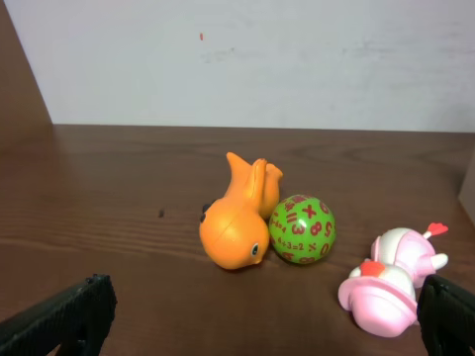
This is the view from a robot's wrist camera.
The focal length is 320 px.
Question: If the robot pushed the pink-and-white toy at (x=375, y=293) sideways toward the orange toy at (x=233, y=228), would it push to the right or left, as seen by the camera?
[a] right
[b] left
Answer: b

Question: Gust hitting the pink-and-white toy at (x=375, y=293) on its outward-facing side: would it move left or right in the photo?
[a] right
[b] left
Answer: b

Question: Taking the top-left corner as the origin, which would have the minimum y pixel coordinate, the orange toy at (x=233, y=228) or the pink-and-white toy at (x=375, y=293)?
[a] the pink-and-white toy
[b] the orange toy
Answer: b

